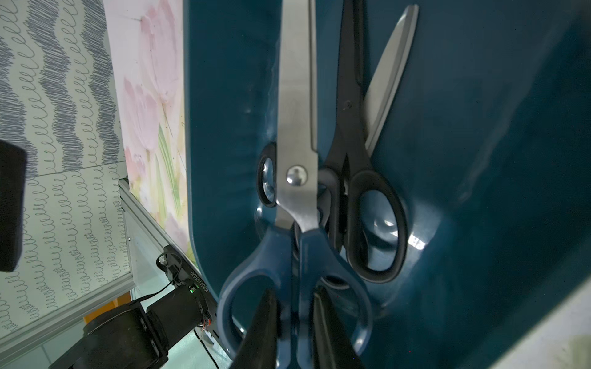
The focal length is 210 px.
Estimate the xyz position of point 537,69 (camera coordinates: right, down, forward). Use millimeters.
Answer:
(100, -42, 84)

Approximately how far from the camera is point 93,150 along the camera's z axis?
0.398m

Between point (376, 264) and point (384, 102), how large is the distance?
3.99 inches

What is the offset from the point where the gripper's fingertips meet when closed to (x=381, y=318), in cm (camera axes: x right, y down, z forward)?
(6.2, 4.0, 5.0)

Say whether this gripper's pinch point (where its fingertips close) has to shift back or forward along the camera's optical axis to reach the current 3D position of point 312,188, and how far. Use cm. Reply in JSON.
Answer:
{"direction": "back", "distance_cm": 1.8}

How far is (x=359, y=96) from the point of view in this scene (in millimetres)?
117

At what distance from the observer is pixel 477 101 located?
0.096 metres

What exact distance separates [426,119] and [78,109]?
1.685 feet

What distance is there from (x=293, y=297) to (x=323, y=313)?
0.019 metres

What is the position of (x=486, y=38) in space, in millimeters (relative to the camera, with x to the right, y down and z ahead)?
(85, -58, 90)

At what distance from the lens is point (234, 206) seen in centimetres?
18.4

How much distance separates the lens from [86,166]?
40.1cm

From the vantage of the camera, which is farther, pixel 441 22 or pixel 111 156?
pixel 111 156

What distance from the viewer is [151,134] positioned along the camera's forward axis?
312 mm

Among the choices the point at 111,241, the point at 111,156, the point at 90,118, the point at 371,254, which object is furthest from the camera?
the point at 111,241

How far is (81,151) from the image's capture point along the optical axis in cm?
38.5

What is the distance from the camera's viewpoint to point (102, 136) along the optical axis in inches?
15.77

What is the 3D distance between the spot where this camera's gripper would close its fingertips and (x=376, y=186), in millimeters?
73

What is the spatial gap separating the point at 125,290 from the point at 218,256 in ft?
1.896

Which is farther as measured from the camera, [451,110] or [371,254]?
[371,254]

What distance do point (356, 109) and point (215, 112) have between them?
95 mm

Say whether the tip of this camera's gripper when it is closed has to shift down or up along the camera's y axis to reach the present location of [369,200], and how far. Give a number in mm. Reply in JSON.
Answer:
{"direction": "up", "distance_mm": 39}

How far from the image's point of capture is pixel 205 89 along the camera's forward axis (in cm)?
13.4

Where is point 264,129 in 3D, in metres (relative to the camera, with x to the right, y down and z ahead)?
(-0.024, -0.041, 0.176)

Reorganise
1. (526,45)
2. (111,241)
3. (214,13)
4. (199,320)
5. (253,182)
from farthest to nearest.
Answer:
(111,241) > (199,320) > (253,182) > (214,13) > (526,45)

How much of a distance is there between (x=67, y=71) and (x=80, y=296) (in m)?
0.477

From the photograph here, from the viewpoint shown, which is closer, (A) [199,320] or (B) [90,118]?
(A) [199,320]
